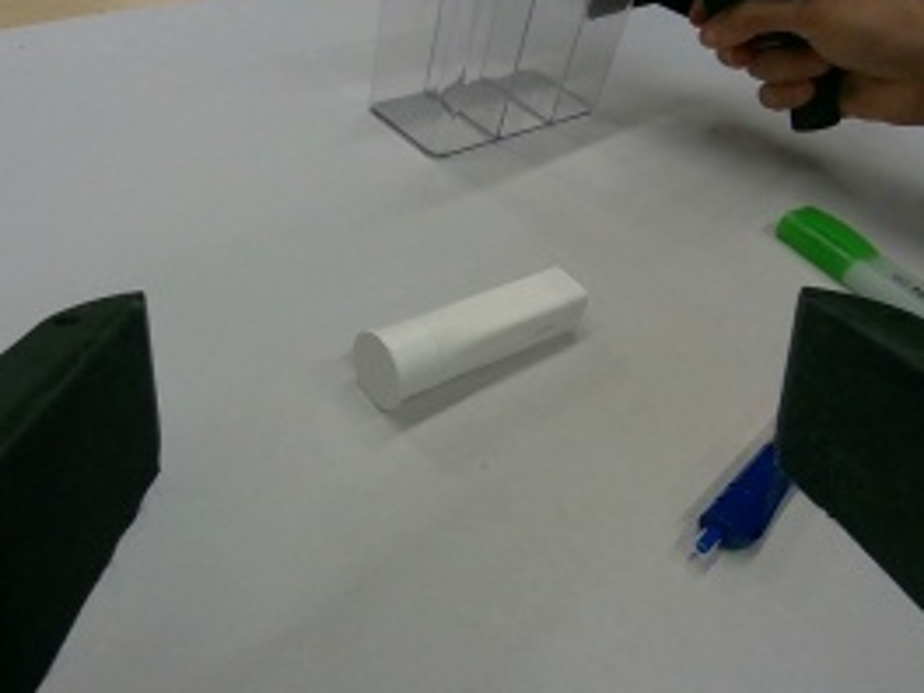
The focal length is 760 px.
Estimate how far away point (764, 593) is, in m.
0.22
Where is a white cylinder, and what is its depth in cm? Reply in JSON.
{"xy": [418, 351], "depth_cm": 24.0}
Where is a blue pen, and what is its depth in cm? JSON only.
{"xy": [736, 516], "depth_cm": 22.6}
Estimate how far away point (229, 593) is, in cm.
19.4
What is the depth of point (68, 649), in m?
0.18
